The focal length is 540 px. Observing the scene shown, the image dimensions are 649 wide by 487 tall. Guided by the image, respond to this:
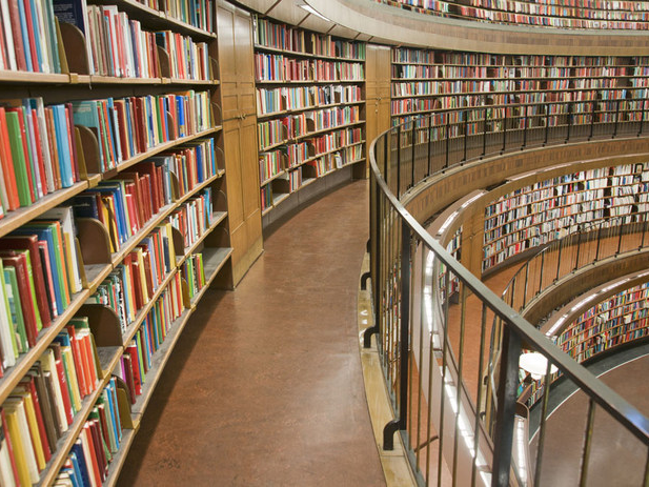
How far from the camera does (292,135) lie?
576cm

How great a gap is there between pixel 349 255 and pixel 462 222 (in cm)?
208

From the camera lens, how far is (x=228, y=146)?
381 centimetres

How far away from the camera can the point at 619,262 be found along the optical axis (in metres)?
8.38

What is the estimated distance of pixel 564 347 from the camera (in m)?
8.06

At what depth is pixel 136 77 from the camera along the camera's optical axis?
2.31 meters

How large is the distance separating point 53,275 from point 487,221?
25.2 ft

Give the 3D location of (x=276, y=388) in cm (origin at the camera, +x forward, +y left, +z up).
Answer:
(259, 23, -70)

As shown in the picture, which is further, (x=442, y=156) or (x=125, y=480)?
(x=442, y=156)

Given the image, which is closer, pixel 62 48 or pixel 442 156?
pixel 62 48

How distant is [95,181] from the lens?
5.87 feet

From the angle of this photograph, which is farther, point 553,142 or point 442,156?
point 553,142

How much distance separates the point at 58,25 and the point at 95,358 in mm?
1027

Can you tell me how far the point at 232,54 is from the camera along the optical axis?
3840 millimetres

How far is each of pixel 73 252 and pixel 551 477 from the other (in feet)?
18.7

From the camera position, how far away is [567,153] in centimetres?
871

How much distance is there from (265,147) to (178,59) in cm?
221

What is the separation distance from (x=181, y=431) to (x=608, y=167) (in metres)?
10.0

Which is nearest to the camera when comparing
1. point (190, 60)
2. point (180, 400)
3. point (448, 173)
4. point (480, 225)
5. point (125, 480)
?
point (125, 480)

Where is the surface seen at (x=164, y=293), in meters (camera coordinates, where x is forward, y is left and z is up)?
(2.70, 0.79, -0.25)

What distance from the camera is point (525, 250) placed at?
955cm

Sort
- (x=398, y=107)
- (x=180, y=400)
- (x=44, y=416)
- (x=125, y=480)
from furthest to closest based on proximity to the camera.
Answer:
(x=398, y=107) > (x=180, y=400) > (x=125, y=480) > (x=44, y=416)

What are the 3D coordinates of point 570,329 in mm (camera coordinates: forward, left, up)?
(7949, -3677, -1288)
